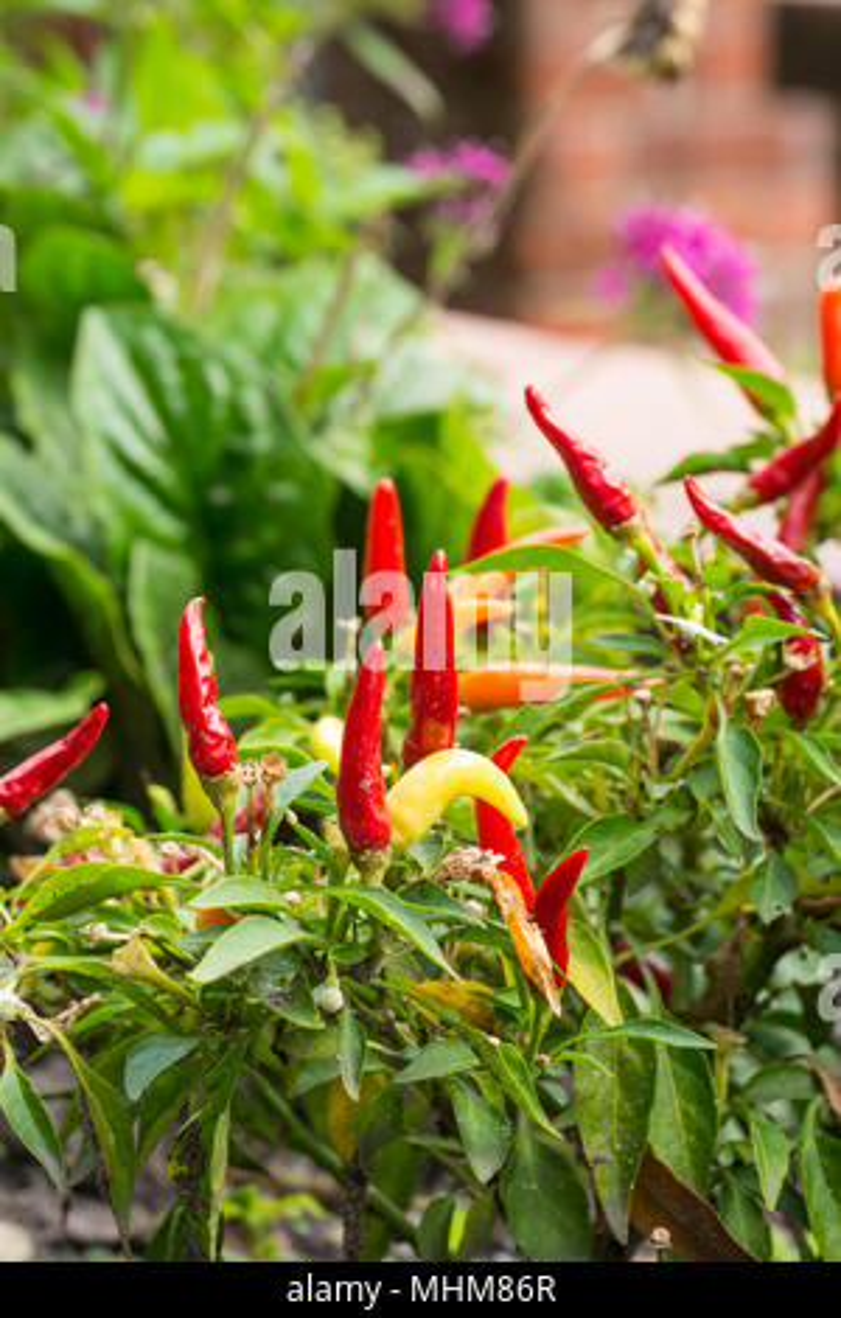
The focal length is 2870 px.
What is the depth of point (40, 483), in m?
1.192
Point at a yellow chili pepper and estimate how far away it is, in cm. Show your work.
Position in the image: (447, 789)
Opposite edges: (388, 806), (508, 778)
Size in the image = √((508 - 388)² + (806 - 778)²) = 123 px
True size ≈ 2.8 cm
Depth = focal length · true size / size in the image = 2870 · 2.8 / 123 = 65.3 cm
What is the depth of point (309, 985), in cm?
64.1
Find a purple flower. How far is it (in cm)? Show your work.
Position in the image: (691, 248)
Opposite edges: (618, 248), (755, 270)
Size in the image = √((755 - 618)² + (270 - 248)²) = 139 px
True size ≈ 5.7 cm
Depth = focal length · true size / size in the image = 2870 · 5.7 / 139 = 117.7 cm
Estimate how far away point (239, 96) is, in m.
1.637
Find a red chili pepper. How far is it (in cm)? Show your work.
Position in the image: (433, 671)
Opposite edges: (430, 752), (438, 551)
Size in the image = √((438 - 430)² + (752 - 551)²) = 201 px
True size ≈ 4.6 cm
Depth = focal length · true size / size in the image = 2870 · 4.6 / 201 = 65.7 cm
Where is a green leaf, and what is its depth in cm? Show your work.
Position in the image: (615, 1120)
Opposite edges: (615, 1235), (618, 1038)
Size in the image = √((618 - 615)² + (1235 - 1038)²) = 197 px
True size ≈ 4.7 cm
Depth = focal length · true size / size in the image = 2870 · 4.7 / 197 = 68.5 cm
